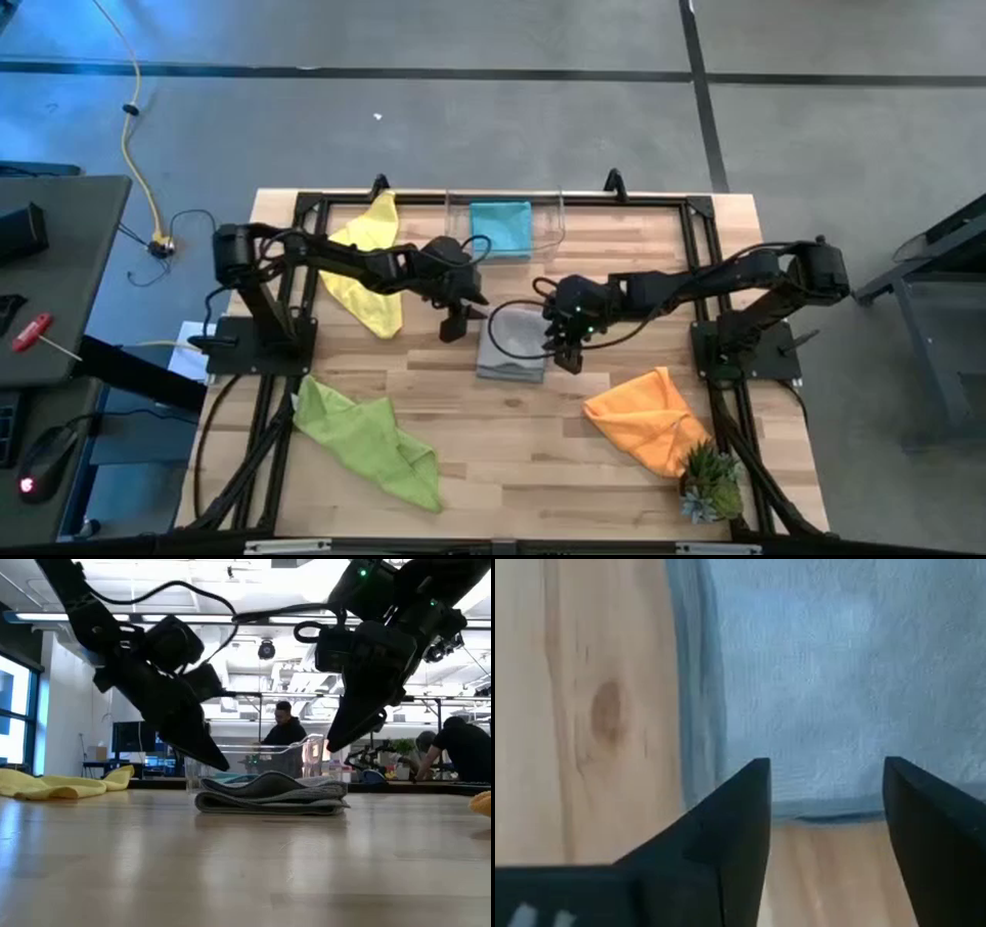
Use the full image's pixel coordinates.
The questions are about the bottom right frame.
Does the end effector need a leftward or rightward shift to align with the towel at <878, 641>?
(1) right
(2) left
Answer: (1) right
How much approach distance remains between the fingertips and the towel at <878, 641>?
(1) 3.5 cm
(2) 8.5 cm
(3) 2.2 cm
(4) 5.4 cm
Answer: (2) 8.5 cm
